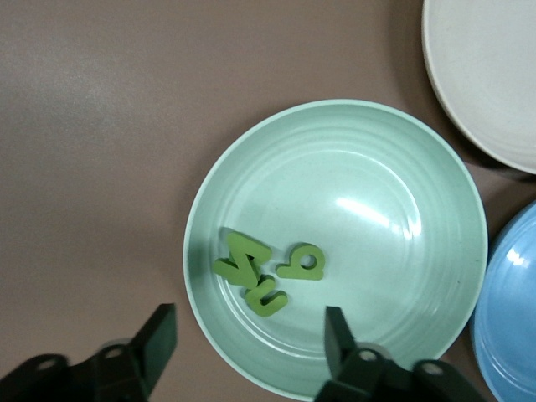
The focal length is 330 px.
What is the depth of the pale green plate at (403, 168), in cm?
20.9
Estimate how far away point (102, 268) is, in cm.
22.1
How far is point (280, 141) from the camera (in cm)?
20.7
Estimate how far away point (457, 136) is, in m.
0.232
